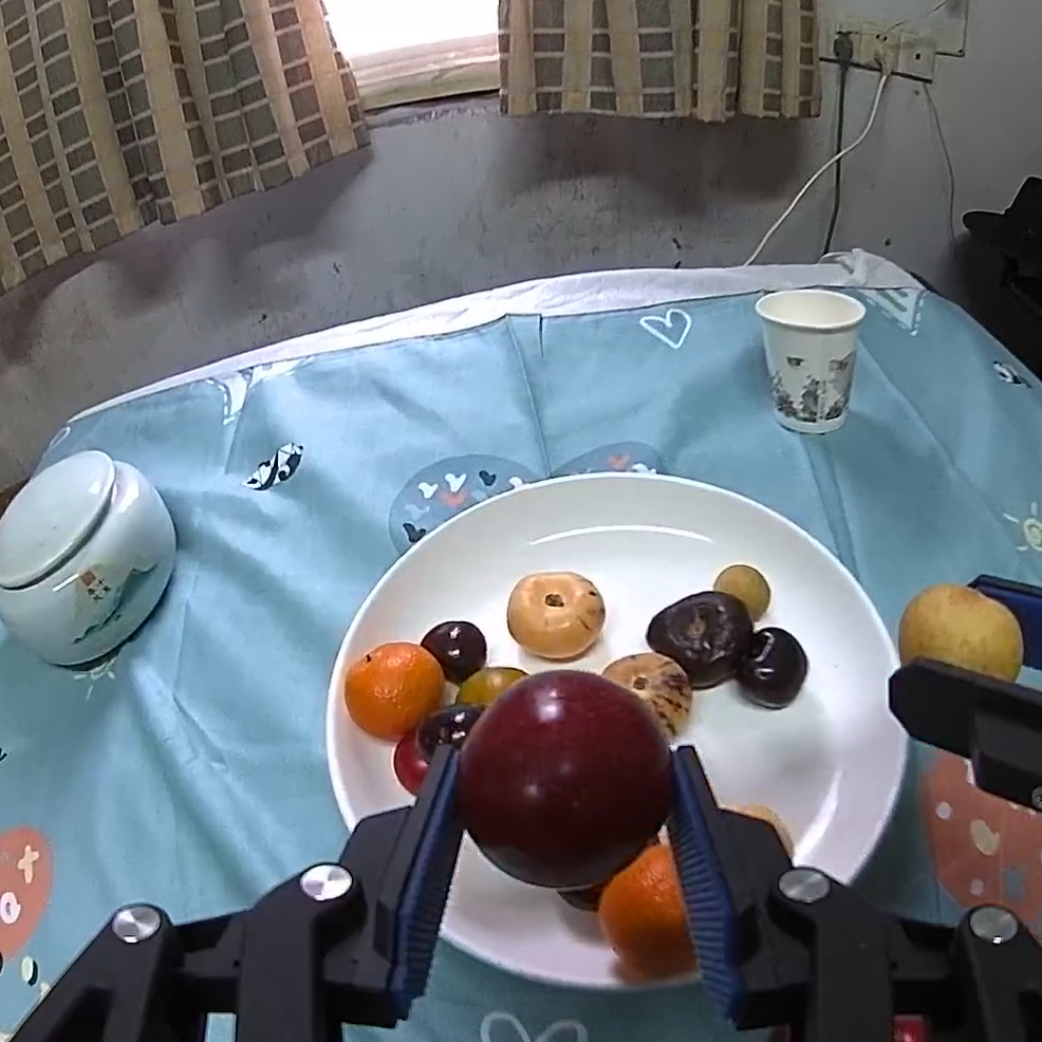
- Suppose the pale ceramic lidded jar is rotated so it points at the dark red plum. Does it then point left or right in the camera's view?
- right
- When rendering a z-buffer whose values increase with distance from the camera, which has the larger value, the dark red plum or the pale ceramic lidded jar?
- the pale ceramic lidded jar
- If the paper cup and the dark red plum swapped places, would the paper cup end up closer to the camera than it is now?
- yes
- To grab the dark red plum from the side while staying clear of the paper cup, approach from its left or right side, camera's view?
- left
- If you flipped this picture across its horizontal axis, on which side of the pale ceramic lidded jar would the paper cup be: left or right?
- right
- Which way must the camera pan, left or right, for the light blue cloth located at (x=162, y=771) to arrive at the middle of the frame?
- left
